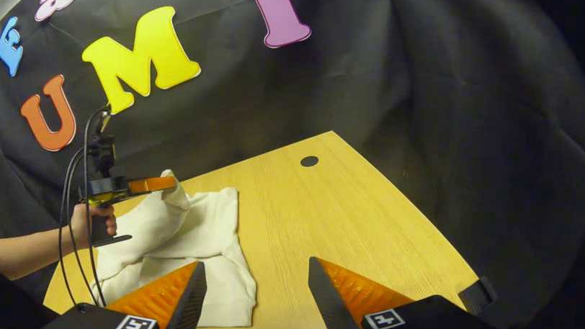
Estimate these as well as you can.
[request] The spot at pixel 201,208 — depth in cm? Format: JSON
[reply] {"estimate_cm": 55.4}
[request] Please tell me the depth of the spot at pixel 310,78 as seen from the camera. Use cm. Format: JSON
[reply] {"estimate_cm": 69.1}
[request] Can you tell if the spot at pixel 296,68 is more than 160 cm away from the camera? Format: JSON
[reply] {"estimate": false}
